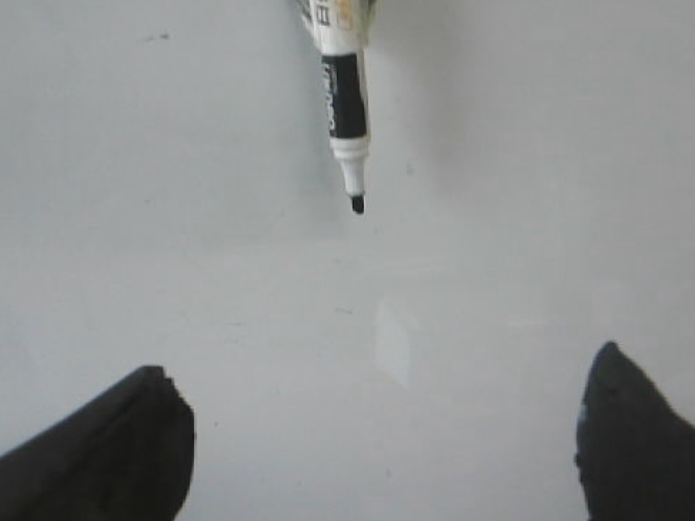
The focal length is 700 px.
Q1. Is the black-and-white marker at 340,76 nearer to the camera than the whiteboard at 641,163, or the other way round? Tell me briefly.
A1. The black-and-white marker is nearer the lens.

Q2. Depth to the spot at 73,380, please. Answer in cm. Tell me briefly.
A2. I'd estimate 32.1 centimetres.

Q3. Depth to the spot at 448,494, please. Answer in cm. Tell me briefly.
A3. About 36.8 centimetres from the camera.

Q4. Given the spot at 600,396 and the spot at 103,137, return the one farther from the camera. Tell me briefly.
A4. The spot at 103,137, by depth.

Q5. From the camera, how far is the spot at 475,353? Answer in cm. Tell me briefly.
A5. 32.7 centimetres from the camera.

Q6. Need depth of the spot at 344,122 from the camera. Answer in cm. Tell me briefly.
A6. Looks like 24.3 centimetres.

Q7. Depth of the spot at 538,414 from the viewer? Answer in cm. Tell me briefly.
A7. The depth is 34.7 centimetres.

